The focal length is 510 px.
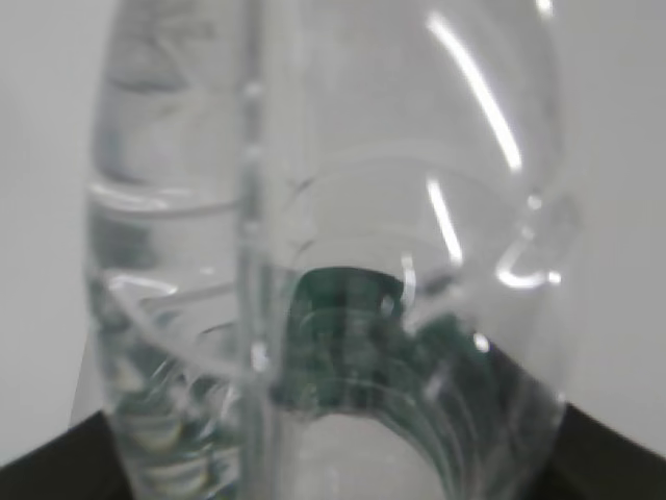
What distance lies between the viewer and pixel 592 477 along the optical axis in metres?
0.061

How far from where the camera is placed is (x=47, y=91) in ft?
1.370

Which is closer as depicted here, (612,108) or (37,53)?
(612,108)

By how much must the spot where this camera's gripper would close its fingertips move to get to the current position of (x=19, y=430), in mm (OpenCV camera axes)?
(-234, 122, 261)

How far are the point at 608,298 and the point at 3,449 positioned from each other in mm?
415

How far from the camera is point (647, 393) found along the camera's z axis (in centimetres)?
28.2

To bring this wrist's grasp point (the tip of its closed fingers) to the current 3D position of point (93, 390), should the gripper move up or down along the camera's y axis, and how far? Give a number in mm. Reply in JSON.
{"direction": "down", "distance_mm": 111}

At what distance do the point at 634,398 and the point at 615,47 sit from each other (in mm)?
219

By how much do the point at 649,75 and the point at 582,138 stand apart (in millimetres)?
54

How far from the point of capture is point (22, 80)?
0.383 meters

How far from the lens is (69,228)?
1.498 feet

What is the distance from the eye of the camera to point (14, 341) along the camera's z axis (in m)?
0.376

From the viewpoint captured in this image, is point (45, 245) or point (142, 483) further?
point (45, 245)

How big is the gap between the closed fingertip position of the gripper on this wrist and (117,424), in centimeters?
5.5

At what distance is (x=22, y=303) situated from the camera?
1.266 feet

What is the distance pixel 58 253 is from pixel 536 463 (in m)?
0.454

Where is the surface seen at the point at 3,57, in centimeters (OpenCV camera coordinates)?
(-23.2, -12.2, 36.0)

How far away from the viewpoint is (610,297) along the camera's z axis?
0.301 meters

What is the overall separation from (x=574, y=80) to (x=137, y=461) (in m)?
0.356

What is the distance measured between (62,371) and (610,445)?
0.474 metres

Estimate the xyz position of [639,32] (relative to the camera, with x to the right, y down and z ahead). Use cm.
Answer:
(19.6, -12.8, 33.1)

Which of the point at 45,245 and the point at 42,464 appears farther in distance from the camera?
the point at 45,245

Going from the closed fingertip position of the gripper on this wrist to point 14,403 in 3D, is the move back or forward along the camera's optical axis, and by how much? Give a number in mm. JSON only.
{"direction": "forward", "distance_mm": 254}

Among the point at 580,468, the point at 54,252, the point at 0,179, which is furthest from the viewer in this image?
the point at 54,252

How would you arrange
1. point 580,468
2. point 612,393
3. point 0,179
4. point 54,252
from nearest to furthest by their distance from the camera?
point 580,468, point 612,393, point 0,179, point 54,252

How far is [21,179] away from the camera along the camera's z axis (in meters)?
0.383

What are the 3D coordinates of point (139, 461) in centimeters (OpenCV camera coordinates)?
(-2.6, 3.0, 6.8)
